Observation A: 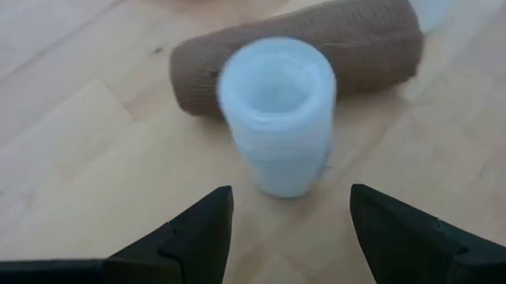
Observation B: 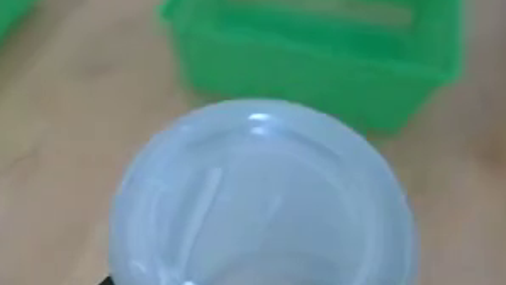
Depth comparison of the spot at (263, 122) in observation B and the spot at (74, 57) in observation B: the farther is the spot at (74, 57) in observation B.
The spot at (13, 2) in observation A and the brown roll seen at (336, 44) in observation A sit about 9.2 in from each other.
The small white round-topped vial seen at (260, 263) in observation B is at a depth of 2.6 in.
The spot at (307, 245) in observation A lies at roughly 4.8 in from the camera.
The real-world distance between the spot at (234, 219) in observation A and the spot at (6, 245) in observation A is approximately 4.2 in.
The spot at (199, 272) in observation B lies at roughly 2.5 in from the camera.
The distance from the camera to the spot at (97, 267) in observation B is 9.9 in.
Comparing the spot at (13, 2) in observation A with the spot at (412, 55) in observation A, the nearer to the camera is the spot at (412, 55) in observation A.
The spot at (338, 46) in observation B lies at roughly 14.6 in from the camera.
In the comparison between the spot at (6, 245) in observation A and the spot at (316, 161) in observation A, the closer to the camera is the spot at (316, 161) in observation A.
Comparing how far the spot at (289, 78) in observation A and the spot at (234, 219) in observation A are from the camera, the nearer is the spot at (289, 78) in observation A.
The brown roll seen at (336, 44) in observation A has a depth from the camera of 4.8 in.
